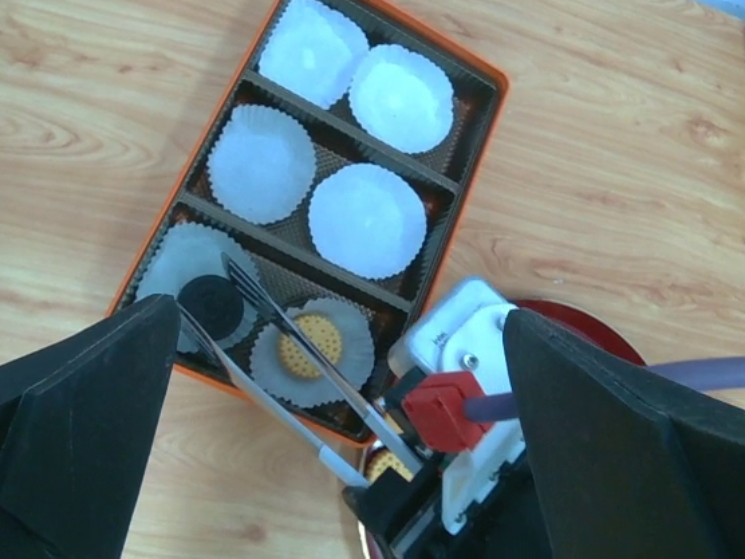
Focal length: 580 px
Q: If you had to move the black cookie @ (211,304) by hand to line it up with the gripper, which sideways direction in the image would you move it?
A: Right
Q: If the fingertips moved straight toward the golden cookie @ (318,337) and could travel 65 centimetres, would they fall short of it?
A: No
